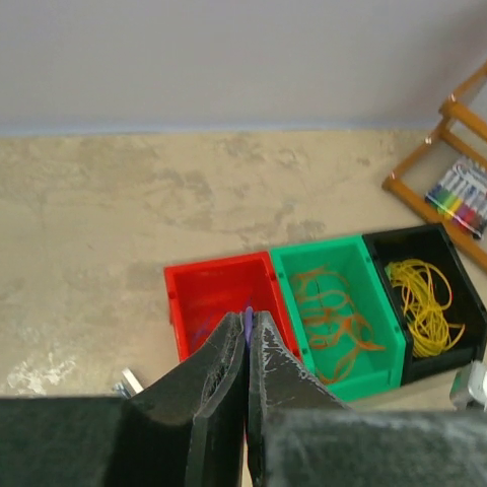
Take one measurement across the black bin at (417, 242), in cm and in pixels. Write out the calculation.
Real size: about 18.0 cm
Edges: (413, 227), (451, 370)
Size in pixels = sqrt((451 - 413)^2 + (370 - 227)^2) = 148 px
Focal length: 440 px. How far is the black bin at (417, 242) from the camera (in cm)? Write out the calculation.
Distance = focal length * real size / size in pixels = 440 * 18.0 / 148 = 53.5 cm
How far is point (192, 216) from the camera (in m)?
0.599
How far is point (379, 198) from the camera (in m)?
0.680
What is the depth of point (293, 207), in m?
0.640
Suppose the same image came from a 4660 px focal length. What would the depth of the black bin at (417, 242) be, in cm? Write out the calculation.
Distance = focal length * real size / size in pixels = 4660 * 18.0 / 148 = 566.8 cm
